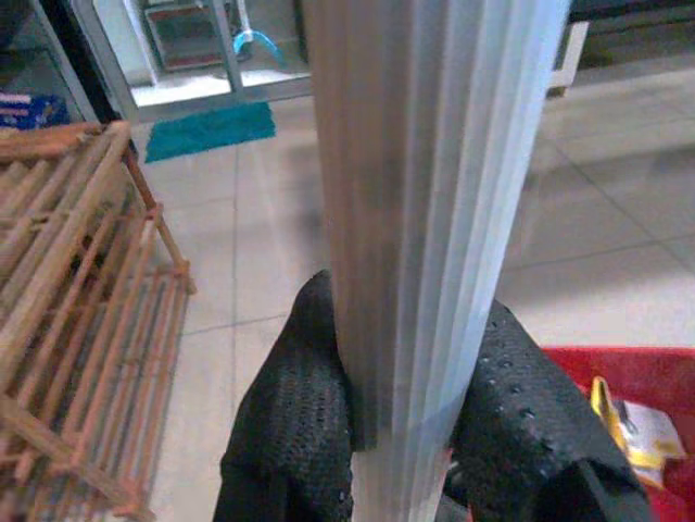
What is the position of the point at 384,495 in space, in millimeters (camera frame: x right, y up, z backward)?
(7, -48, -91)

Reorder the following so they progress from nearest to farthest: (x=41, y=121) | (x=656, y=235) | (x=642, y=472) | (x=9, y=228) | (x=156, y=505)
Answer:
(x=642, y=472) < (x=9, y=228) < (x=156, y=505) < (x=41, y=121) < (x=656, y=235)

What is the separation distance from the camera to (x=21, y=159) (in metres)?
0.753

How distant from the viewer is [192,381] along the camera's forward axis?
0.918 metres

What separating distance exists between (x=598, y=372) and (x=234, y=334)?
2.373 feet

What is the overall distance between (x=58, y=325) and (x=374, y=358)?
0.805 m

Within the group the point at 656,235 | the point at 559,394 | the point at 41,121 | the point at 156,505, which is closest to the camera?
the point at 559,394

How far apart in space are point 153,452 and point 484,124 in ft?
3.073

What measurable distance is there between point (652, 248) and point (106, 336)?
3.967ft

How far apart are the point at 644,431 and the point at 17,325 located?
731 millimetres

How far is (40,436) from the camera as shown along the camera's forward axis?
514mm

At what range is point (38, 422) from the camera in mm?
512

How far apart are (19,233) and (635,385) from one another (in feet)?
2.717

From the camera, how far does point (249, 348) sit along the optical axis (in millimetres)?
965

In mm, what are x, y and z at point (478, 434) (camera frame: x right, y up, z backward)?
(18, -25, -62)

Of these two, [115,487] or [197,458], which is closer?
[115,487]

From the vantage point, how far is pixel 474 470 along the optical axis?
0.211 feet

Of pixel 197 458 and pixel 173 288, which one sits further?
pixel 173 288

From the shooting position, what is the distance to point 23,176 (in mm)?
736

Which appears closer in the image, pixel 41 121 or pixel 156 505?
pixel 156 505

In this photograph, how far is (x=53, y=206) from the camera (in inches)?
26.41

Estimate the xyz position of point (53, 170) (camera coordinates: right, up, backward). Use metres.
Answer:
(-0.510, 0.152, -0.753)

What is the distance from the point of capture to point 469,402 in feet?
0.215
